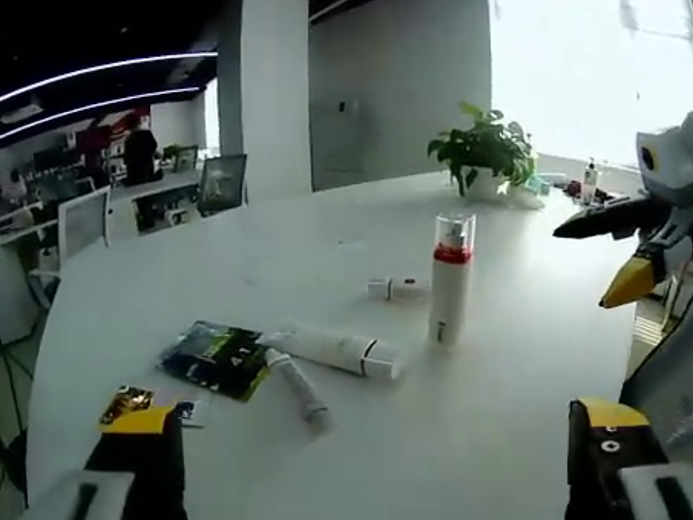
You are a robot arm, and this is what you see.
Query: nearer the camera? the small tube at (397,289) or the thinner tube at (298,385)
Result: The thinner tube.
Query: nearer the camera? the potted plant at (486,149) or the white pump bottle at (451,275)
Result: The white pump bottle.
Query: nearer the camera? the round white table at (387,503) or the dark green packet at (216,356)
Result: The round white table.
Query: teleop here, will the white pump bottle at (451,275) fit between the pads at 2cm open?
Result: No.
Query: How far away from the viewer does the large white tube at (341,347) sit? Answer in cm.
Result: Roughly 35.0cm.
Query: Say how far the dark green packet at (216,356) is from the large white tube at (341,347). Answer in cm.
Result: Roughly 16.2cm.
